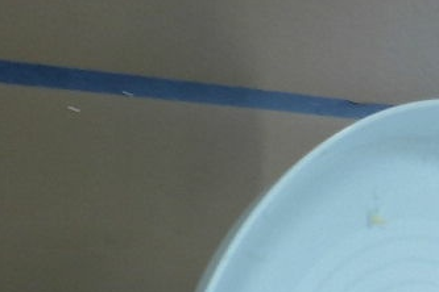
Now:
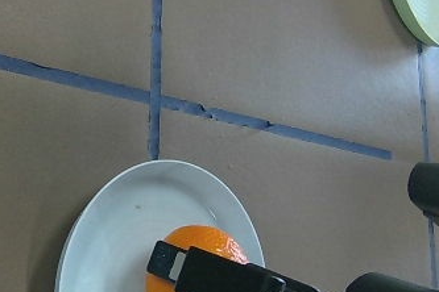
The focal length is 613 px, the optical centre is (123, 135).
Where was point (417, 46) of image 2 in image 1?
out of view
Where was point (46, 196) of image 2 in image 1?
hidden
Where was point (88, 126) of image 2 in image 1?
hidden
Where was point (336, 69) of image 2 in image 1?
out of view
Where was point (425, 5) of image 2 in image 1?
out of view
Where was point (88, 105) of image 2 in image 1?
hidden
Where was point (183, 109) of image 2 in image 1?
out of view
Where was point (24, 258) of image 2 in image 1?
out of view
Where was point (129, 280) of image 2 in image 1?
out of view
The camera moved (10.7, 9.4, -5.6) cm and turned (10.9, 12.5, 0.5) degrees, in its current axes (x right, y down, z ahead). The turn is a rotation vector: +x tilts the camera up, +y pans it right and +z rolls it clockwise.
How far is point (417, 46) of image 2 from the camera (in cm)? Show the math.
Match in image 1: out of view, so can't triangulate
Depth: about 72.5 cm
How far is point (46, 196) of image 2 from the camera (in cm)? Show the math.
Match in image 1: hidden, so can't triangulate
Depth: about 39.5 cm
